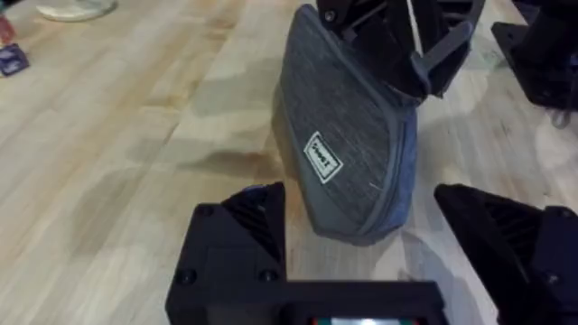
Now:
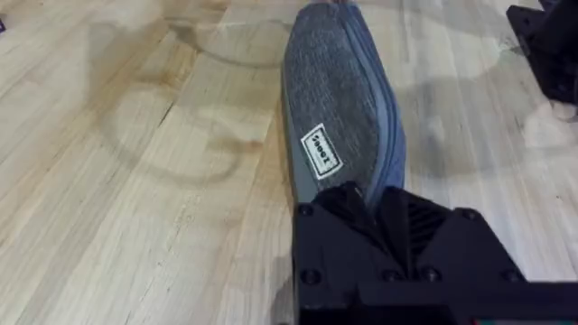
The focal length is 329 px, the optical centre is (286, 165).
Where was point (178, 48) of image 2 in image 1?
[183, 74]
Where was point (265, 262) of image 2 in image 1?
hidden
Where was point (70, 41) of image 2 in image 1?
[86, 73]
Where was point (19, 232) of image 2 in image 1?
[37, 240]
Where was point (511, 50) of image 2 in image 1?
[497, 62]
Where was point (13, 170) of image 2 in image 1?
[33, 186]
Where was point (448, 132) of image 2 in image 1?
[436, 139]
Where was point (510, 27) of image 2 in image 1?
[495, 41]
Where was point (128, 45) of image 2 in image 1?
[137, 74]
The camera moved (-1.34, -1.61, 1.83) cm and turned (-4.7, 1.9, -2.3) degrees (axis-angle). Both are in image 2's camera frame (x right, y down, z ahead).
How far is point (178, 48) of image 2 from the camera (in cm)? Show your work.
Match in image 1: (183, 74)
Lens distortion: small
Without the rotation = (183, 74) rotated by (4.7, -1.9, 2.3) degrees = (172, 39)
Disparity in y = 39 - 48 = -9 px, too small to triangulate
Depth ≈ 34.5 cm
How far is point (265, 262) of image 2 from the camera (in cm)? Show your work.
Match in image 1: hidden, so can't triangulate
Depth ≈ 21.9 cm
